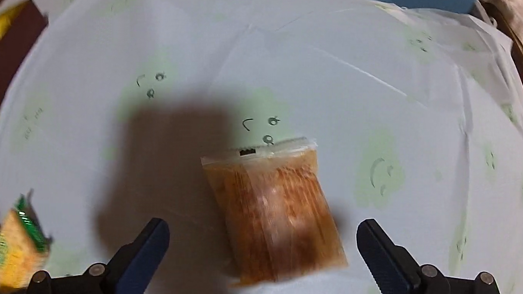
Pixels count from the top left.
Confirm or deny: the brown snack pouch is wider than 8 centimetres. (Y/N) N
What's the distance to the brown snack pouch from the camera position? 13 centimetres
